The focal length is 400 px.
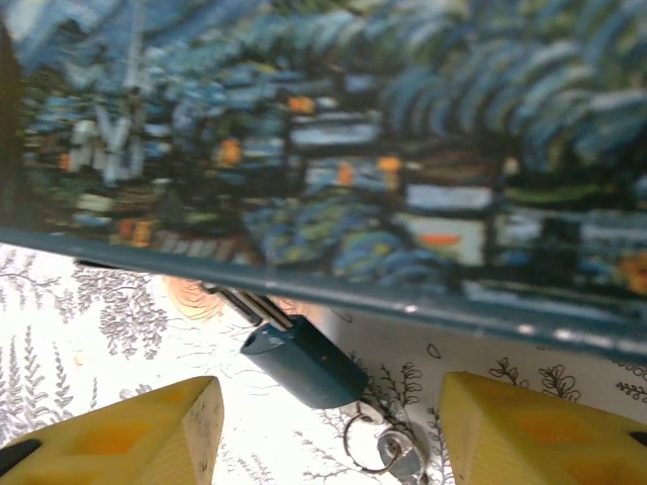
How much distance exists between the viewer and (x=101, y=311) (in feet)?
0.602

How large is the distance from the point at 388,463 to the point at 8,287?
0.249 meters

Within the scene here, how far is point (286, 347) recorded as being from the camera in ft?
0.317

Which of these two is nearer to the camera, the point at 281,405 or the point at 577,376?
the point at 577,376

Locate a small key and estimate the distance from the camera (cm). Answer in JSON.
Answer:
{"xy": [397, 458], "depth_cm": 10.6}

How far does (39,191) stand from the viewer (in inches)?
2.53

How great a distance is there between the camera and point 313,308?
0.124 m

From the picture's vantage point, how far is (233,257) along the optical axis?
0.042 metres

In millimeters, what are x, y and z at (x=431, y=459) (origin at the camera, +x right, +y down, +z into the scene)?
(27, 56, 101)

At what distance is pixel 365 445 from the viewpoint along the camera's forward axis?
111mm

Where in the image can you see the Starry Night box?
(334, 152)

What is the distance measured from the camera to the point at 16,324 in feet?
0.746

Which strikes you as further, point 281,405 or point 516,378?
point 281,405

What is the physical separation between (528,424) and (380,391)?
4.5cm

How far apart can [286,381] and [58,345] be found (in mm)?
162

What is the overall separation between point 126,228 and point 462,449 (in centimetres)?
7.6

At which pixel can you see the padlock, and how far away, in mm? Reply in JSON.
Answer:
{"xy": [303, 360], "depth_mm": 98}

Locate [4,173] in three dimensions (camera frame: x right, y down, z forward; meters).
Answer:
(-0.059, -0.013, 0.071)

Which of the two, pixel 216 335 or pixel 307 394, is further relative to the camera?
pixel 216 335

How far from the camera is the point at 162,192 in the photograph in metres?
0.049
